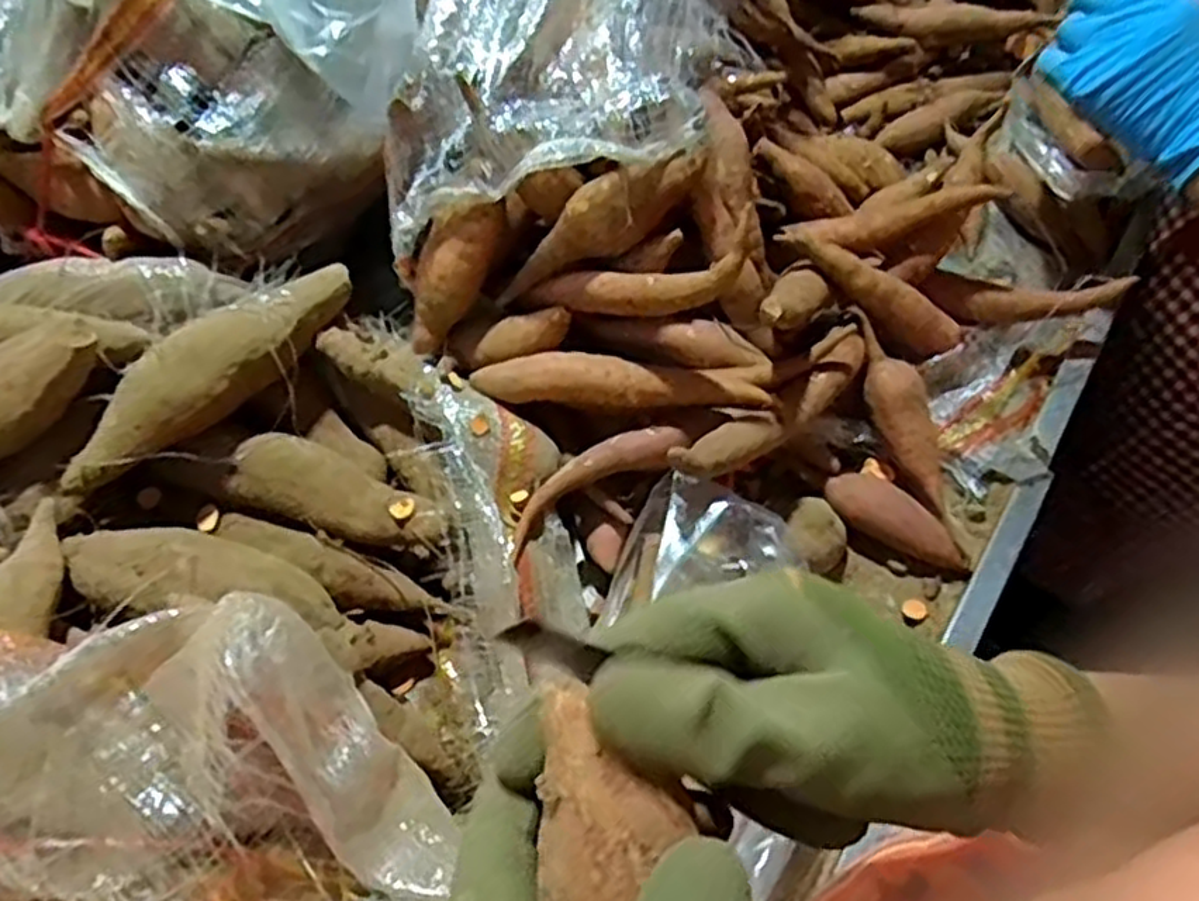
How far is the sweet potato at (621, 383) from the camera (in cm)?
53.5
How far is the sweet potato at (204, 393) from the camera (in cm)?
52.3
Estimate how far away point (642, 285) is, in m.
0.50
